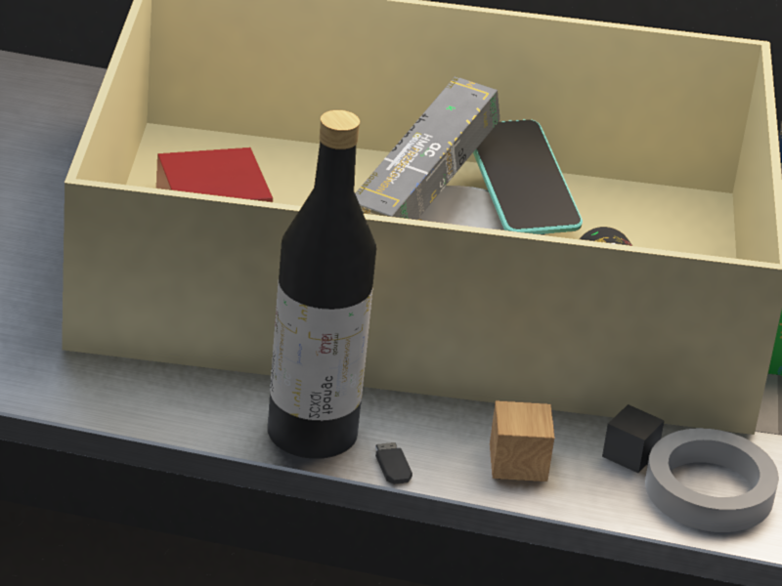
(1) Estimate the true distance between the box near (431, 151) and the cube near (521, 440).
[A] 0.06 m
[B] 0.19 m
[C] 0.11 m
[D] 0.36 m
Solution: [D]
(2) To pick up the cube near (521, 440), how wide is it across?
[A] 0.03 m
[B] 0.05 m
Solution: [B]
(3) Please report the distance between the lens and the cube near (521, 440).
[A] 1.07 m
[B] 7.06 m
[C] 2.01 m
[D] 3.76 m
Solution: [C]
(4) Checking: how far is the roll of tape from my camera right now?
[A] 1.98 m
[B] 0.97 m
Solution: [A]
